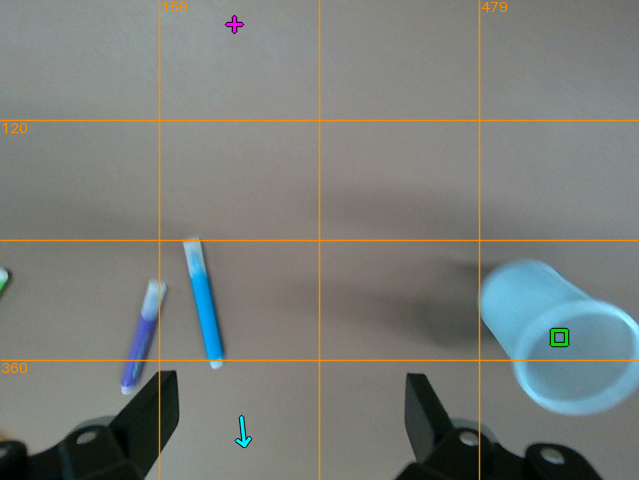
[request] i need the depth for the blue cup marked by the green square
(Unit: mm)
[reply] ~350 mm
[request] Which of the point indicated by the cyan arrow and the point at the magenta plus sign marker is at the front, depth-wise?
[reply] the point at the magenta plus sign marker
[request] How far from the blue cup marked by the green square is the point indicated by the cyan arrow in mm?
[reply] ~344 mm
